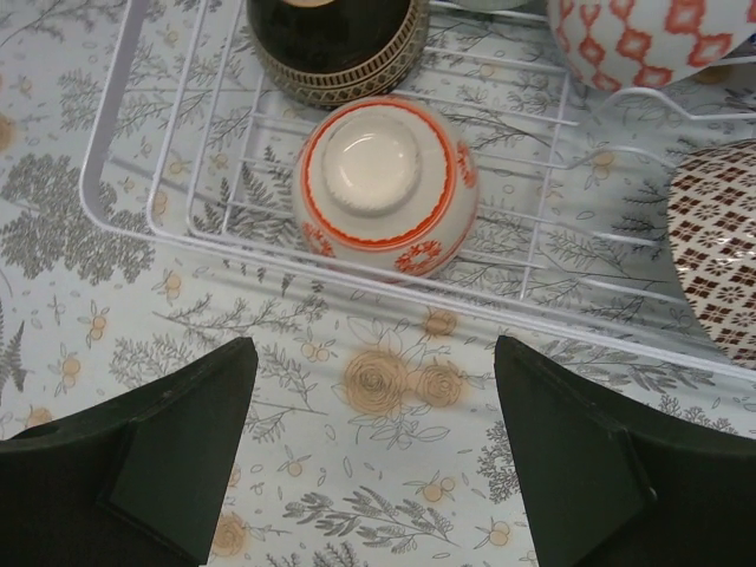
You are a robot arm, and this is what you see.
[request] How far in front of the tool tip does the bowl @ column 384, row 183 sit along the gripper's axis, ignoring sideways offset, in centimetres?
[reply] 10.0 centimetres
